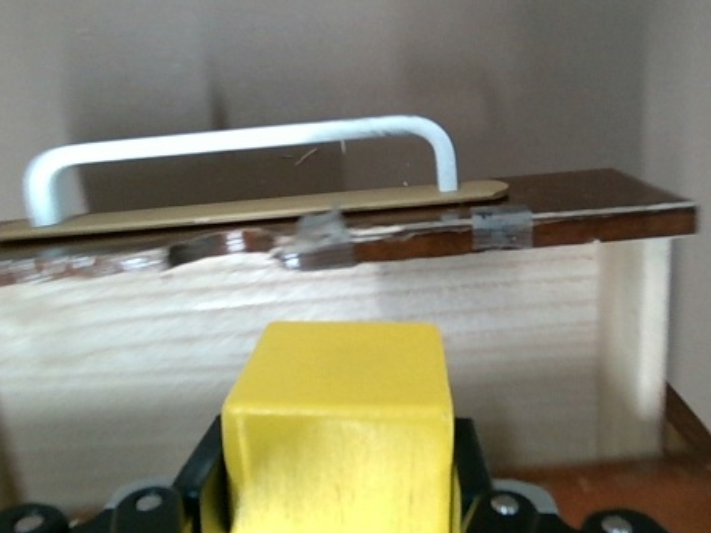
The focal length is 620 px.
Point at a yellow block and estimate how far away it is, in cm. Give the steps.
Location: (337, 411)
Edges: (226, 462), (451, 462)
Apparent size = 451 - 226 = 225 px
Real size ≈ 4.9 cm
Depth = focal length × real size / apparent size = 620 × 4.9 / 225 = 13.5 cm
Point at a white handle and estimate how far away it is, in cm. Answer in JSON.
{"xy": [46, 208], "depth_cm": 23.9}
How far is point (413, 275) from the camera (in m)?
0.282
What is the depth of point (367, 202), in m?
0.232
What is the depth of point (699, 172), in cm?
39.6
